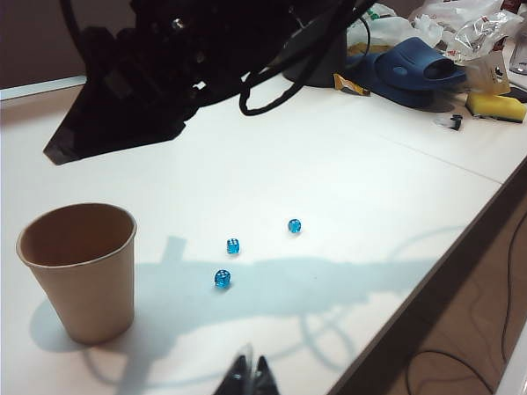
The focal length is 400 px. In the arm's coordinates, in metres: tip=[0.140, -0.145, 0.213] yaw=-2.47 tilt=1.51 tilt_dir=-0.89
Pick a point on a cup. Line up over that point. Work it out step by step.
Cup: at (79, 268)
Where the gripper would land: below the image
Gap right in the image ≈ -0.125 m
Gap up in the image ≈ 0.137 m
Image right, in the arm's axes = (cos(yaw), sin(yaw)) = (cos(-2.47), sin(-2.47)) = (-0.783, -0.622)
Image up, in the arm's axes = (-sin(yaw), cos(yaw)) = (0.622, -0.783)
Move = gap right * image right + gap up * image up = -0.125 * (-0.783, -0.622) + 0.137 * (0.622, -0.783) = (0.183, -0.030) m
Goal = tip + move = (0.140, -0.145) + (0.183, -0.030) = (0.323, -0.175) m
Length of the move = sqrt(0.183^2 + (-0.030)^2) = 0.185 m
Lined up already (within 0.02 m)? 0.185 >= 0.02, so no
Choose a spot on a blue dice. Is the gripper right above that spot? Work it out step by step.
Blue dice: at (233, 247)
Where the gripper would land: below the image
Gap right in the image ≈ -0.048 m
Gap up in the image ≈ 0.272 m
Image right, in the arm's axes = (cos(yaw), sin(yaw)) = (cos(-2.47), sin(-2.47)) = (-0.783, -0.622)
Image up, in the arm's axes = (-sin(yaw), cos(yaw)) = (0.622, -0.783)
Move = gap right * image right + gap up * image up = -0.048 * (-0.783, -0.622) + 0.272 * (0.622, -0.783) = (0.207, -0.183) m
Goal = tip + move = (0.140, -0.145) + (0.207, -0.183) = (0.347, -0.328) m
Length of the move = sqrt(0.207^2 + (-0.183)^2) = 0.276 m
Lined up (within 0.02 m)? 0.276 >= 0.02, so no
